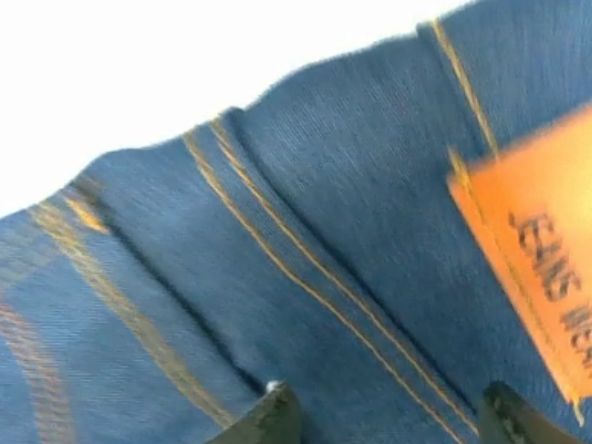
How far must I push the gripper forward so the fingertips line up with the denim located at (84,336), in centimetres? 2.7 cm.
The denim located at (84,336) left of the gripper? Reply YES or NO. YES.
